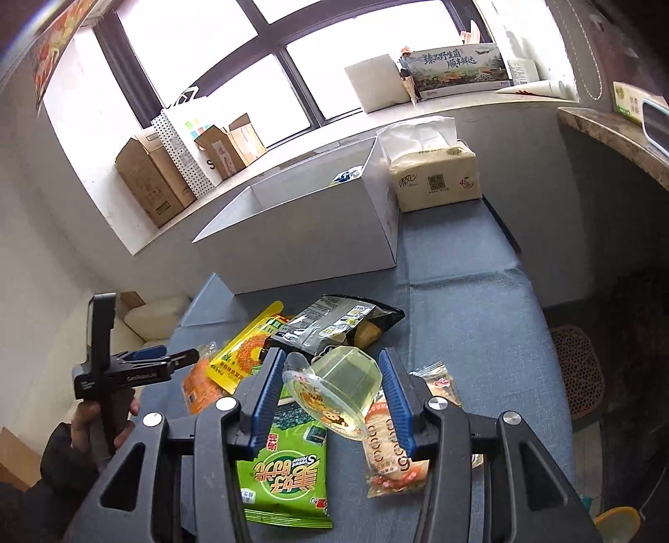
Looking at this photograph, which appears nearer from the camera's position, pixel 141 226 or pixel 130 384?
pixel 130 384

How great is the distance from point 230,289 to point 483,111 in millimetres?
570

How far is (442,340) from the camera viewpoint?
0.209m

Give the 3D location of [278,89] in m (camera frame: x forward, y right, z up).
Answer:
(0.810, -0.212, 0.828)

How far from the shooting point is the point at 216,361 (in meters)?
0.257

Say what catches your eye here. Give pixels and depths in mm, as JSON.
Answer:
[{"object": "white box", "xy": [301, 234], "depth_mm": 303}, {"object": "desk", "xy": [468, 318], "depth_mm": 211}, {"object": "green packet", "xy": [284, 472], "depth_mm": 155}, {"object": "jelly cup", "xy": [335, 389], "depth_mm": 97}]

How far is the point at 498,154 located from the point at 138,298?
1.505m

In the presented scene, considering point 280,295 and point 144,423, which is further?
point 280,295

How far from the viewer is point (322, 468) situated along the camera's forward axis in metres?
0.155

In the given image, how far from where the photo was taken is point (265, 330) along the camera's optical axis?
10.88 inches

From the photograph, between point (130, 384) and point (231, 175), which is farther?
point (231, 175)

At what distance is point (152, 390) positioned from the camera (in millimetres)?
336

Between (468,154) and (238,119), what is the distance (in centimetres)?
100.9

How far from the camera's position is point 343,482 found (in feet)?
0.502

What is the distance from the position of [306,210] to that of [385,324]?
0.491 ft

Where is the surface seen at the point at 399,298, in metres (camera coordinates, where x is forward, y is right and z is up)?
(0.268, 0.074, -0.010)

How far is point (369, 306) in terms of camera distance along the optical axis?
233 mm

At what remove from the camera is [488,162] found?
1.275ft
